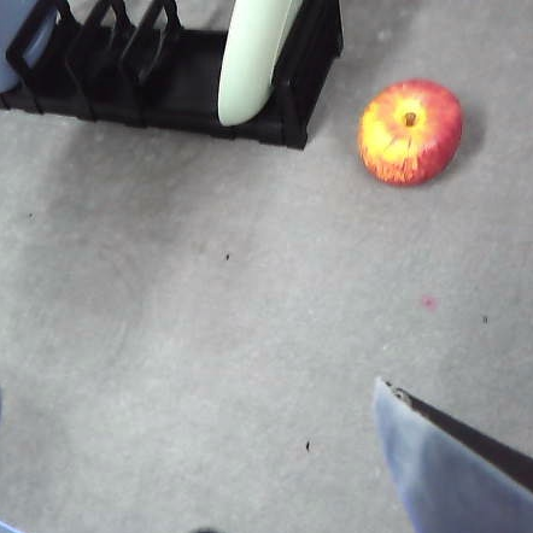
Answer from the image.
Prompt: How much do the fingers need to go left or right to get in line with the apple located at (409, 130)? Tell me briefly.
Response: Approximately 14.6 centimeters to the right.

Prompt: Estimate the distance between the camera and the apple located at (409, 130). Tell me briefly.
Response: Looks like 38.0 centimeters.

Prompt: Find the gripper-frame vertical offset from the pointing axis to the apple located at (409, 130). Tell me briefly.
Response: Looks like 3.7 centimeters up.

